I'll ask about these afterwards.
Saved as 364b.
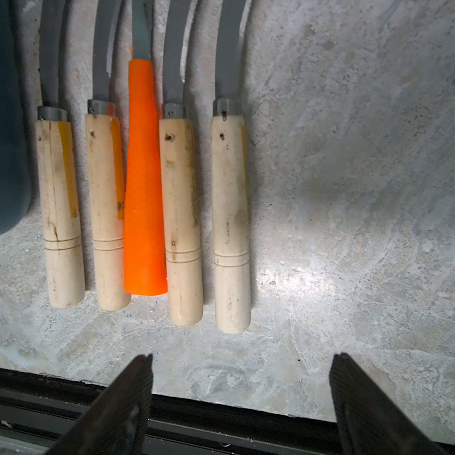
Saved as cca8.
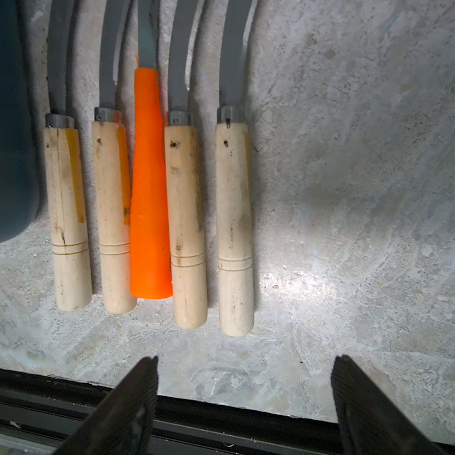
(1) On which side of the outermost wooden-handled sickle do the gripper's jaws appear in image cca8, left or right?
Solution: right
